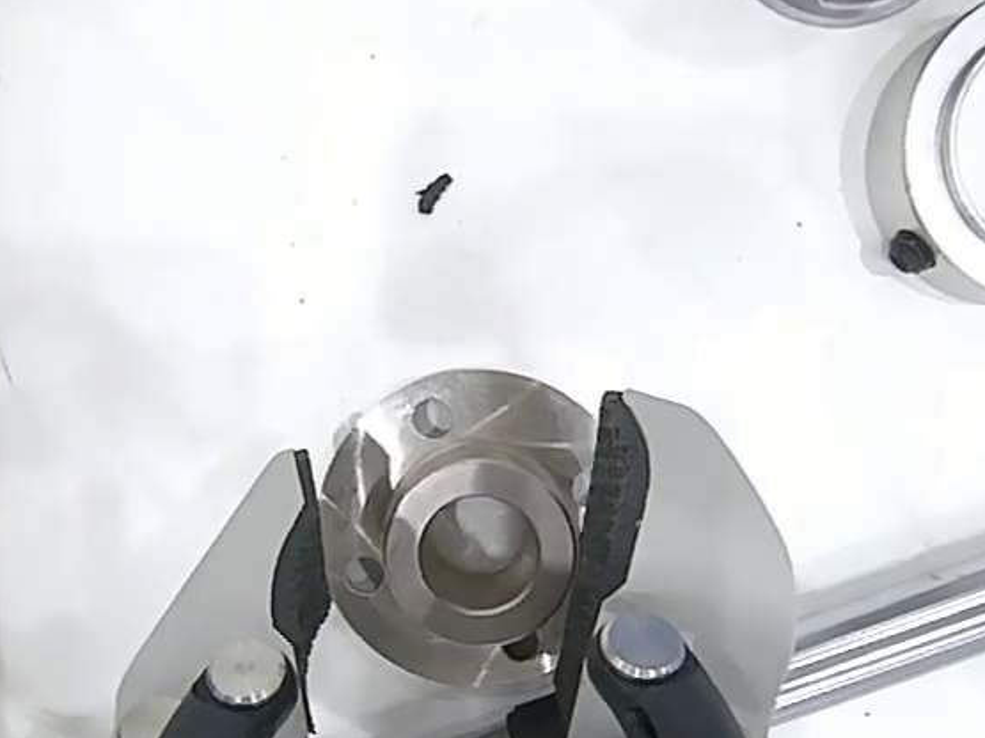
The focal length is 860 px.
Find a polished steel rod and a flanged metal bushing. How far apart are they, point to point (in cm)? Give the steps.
Polished steel rod: at (897, 628), depth ≈ 14.8 cm
Flanged metal bushing: at (423, 504), depth ≈ 14.1 cm
Gap in the image plane ≈ 8.6 cm
Depth gap = 14.8 - 14.1 = 0.7 cm
Total distance = √(gap in the image plane² + depth gap²) = √(8.6² + 0.7²) = 8.6 cm
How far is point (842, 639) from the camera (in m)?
0.15
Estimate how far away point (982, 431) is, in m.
0.15
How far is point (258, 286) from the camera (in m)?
0.15
